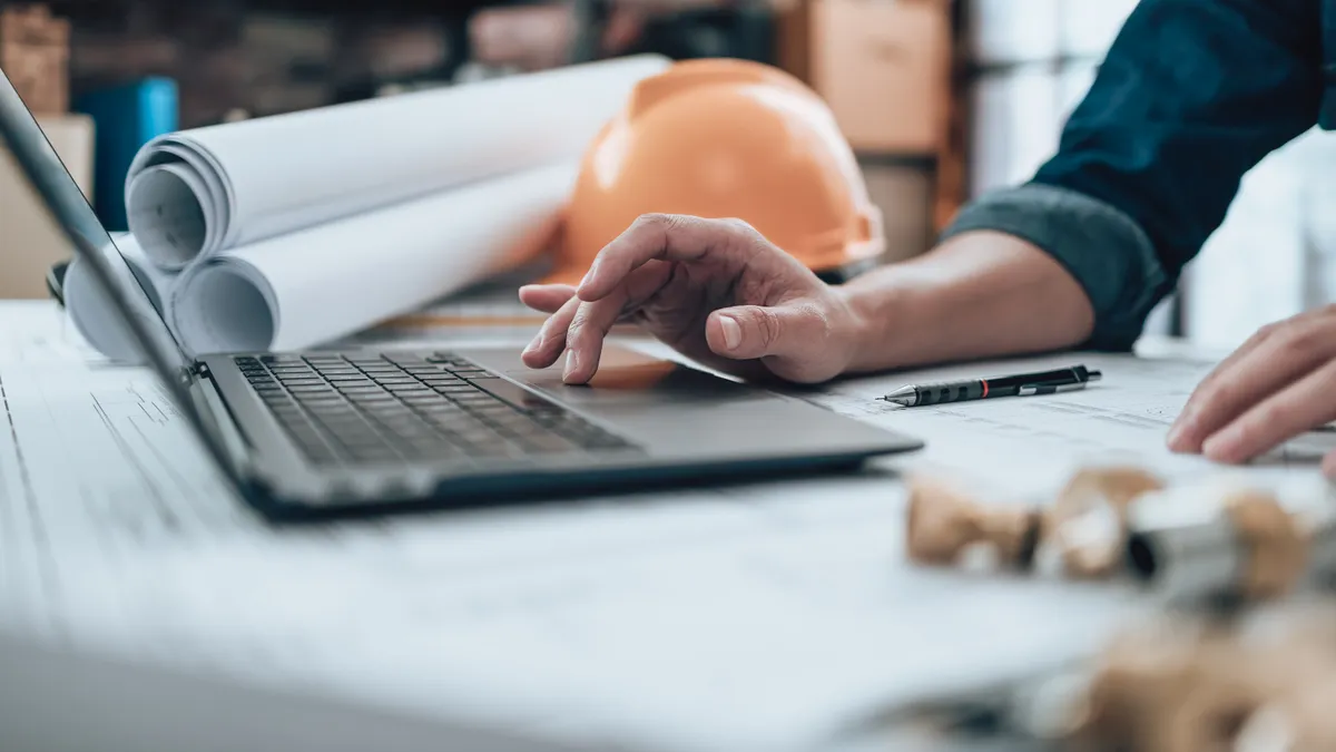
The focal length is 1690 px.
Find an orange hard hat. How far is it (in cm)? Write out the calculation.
Location: (724, 168)
Opposite edges: (582, 160), (861, 174)
Size in pixels = √((861 - 582)² + (174 - 160)²) = 279 px
Physical size ≈ 24.5 cm
Distance from the camera = focal length · physical size / size in pixels = 1690 · 24.5 / 279 = 148.4 cm
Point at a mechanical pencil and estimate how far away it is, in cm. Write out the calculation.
Location: (993, 387)
Opposite edges: (881, 398), (1097, 377)
Size in pixels = √((1097 - 881)² + (398 - 377)²) = 217 px
Physical size ≈ 14.0 cm
Distance from the camera = focal length · physical size / size in pixels = 1690 · 14.0 / 217 = 109.0 cm
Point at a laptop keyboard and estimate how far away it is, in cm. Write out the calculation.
Location: (414, 410)
Opposite edges: (246, 378), (635, 446)
Size in pixels = √((635 - 246)² + (446 - 378)²) = 395 px
Physical size ≈ 21.2 cm
Distance from the camera = focal length · physical size / size in pixels = 1690 · 21.2 / 395 = 90.7 cm
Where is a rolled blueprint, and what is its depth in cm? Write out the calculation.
Location: (362, 155)
Opposite edges: (129, 212), (667, 64)
Size in pixels = √((667 - 129)² + (212 - 64)²) = 558 px
Physical size ≈ 46.2 cm
Distance from the camera = focal length · physical size / size in pixels = 1690 · 46.2 / 558 = 139.9 cm
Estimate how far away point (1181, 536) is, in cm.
69.8
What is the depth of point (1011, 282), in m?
1.266
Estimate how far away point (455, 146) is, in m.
1.559
